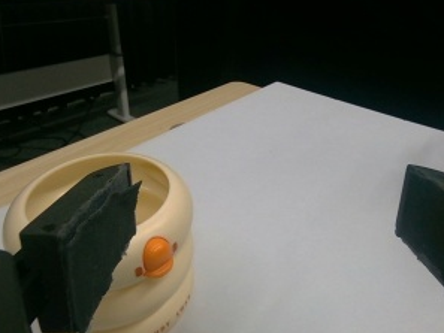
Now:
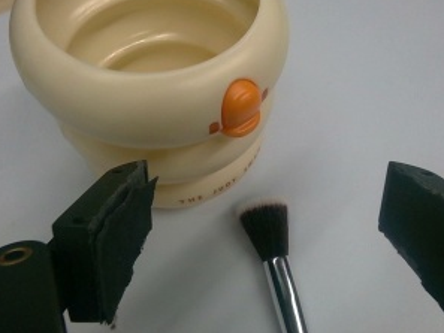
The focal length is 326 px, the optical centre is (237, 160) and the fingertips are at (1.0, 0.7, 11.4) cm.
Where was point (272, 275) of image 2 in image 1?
out of view
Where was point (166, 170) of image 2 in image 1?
[107, 314]
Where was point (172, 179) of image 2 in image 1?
[113, 323]
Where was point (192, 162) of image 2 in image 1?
[129, 303]
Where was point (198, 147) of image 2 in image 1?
[132, 289]
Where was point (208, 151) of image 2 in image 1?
[141, 293]
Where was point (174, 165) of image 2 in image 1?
[114, 307]
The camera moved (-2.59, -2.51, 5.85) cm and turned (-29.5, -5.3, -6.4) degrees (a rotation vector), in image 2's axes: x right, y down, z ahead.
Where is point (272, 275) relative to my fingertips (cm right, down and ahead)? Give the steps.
In image 1: out of view, so can't triangulate
Depth by eye ≈ 16.2 cm
Right of the camera = (x - centre x) × depth / focal length = (272 - 237) × 16.2 / 326 = 1.7 cm
Down from the camera = (y - centre y) × depth / focal length = (275 - 160) × 16.2 / 326 = 5.7 cm
From the fingertips = (right, down, depth) - fingertips = (1.7, 5.7, 16.2) - (1.0, 0.7, 11.4) = (0.7, 5.0, 4.8) cm
Would closing now pinch that exact spot? no
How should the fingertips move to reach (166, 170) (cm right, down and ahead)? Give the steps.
In image 1: (107, 314)
Lens distortion: small
With the camera's turn undone = (107, 314) rotated by (29.5, 5.3, 6.4) degrees = (145, 123)
Disparity in y = 123 - 170 = -47 px
Pixels from centre = 123 - 160 = -37 px
Depth = (focal length × move down - pixels from centre × move ahead) / disparity = (326 × (-2.51) - (-37) × 5.85) / (-47) = (-818.26 - (-216.45)) / (-47) = -601.81 / (-47) = 12.8 cm
Right of the camera = (x - centre x) × depth / focal length = (166 - 237) × 12.8 / 326 = -2.8 cm
Down from the camera = (y - centre y) × depth / focal length = (170 - 160) × 12.8 / 326 = 0.4 cm
From the fingertips = (right, down, depth) - fingertips = (-2.8, 0.4, 12.8) - (1.0, 0.7, 11.4) = (-3.8, -0.3, 1.4) cm
Would closing now pinch that exact spot? maybe
